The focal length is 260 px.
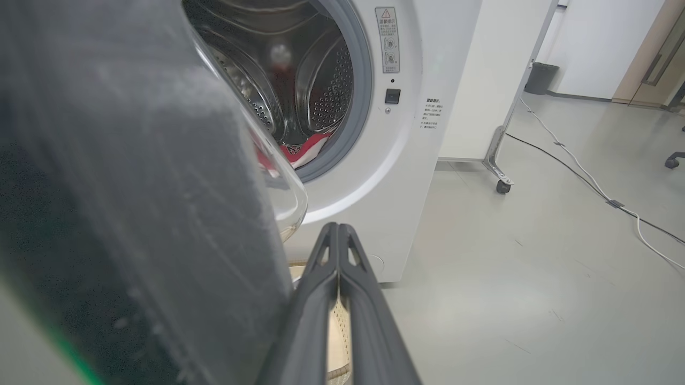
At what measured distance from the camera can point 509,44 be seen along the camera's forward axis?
2.912 ft

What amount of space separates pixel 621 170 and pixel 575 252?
105.5cm

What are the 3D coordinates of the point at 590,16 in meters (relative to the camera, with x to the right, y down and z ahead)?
(2.383, -1.837, 2.363)

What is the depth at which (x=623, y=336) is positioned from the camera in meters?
0.595

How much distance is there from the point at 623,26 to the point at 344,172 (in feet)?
12.298

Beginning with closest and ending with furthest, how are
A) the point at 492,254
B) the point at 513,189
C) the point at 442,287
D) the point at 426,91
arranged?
1. the point at 426,91
2. the point at 442,287
3. the point at 492,254
4. the point at 513,189

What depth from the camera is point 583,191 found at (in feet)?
3.854

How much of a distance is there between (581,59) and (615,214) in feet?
8.328

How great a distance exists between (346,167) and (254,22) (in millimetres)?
409

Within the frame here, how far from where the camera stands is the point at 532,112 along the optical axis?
224.1cm

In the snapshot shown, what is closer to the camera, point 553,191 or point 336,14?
point 336,14

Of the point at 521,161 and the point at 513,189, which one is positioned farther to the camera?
the point at 521,161

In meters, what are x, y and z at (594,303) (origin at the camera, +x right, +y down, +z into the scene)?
(0.670, 0.260, 0.670)

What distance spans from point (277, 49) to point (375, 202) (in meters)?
0.440

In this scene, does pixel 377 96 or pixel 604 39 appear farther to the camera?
pixel 604 39

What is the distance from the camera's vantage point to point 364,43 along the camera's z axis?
0.339 meters

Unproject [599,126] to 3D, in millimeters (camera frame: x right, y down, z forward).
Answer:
(2105, -656, 2067)

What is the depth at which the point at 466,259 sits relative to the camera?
0.776 meters

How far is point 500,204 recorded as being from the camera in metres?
1.032

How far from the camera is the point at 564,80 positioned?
8.810 feet

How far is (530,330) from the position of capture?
59.9 centimetres

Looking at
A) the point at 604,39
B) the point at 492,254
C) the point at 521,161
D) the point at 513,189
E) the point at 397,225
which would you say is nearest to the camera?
the point at 397,225

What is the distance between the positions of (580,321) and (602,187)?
97.5cm
